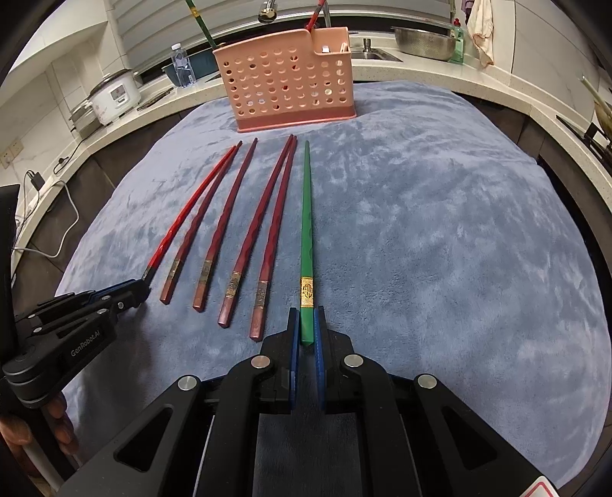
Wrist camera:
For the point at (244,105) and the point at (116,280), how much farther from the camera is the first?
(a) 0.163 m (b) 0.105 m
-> (b)
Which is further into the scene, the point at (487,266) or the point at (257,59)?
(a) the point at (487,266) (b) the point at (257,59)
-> (b)
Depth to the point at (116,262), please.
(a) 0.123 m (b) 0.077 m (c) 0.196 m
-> (c)
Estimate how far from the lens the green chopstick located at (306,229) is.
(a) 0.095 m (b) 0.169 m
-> (b)
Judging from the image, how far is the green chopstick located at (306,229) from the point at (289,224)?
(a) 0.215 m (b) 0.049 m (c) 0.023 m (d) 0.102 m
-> (c)
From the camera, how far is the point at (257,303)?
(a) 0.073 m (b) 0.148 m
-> (b)
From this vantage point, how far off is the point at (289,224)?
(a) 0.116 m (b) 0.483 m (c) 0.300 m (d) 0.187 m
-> (d)
